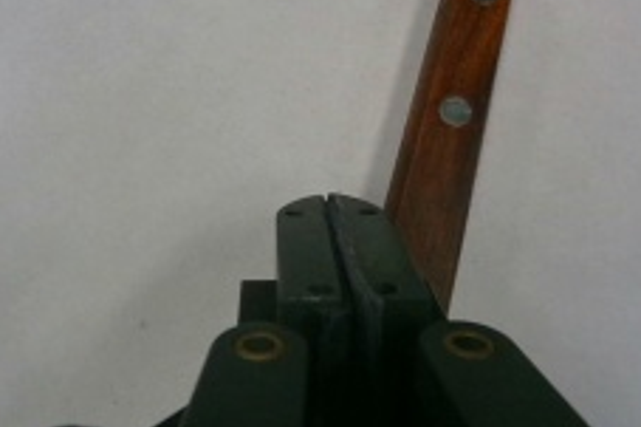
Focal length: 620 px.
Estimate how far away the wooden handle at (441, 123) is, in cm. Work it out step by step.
Actual size ≈ 1.4 cm
Opposite edges: (408, 117), (480, 131)
Apparent size = √((480 − 408)² + (131 − 117)²) = 73 px
Depth = focal length × actual size ÷ apparent size = 620 × 1.4 ÷ 73 = 11.9 cm
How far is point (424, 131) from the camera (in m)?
0.111
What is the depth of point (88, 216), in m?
0.120
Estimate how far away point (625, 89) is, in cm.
12.8
